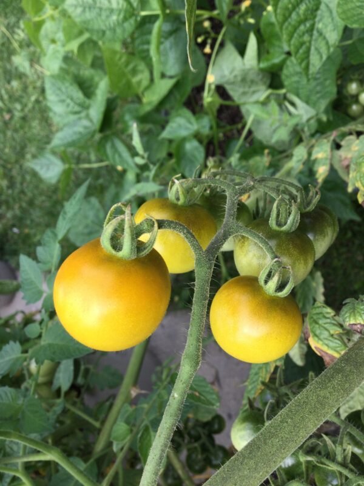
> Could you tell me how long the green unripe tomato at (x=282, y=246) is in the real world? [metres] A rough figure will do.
0.03 metres
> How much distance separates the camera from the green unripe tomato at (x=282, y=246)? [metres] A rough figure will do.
0.24 metres
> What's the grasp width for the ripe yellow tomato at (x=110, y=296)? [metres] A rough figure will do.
0.03 metres
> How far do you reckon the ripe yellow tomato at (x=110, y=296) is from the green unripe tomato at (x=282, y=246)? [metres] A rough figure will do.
0.07 metres
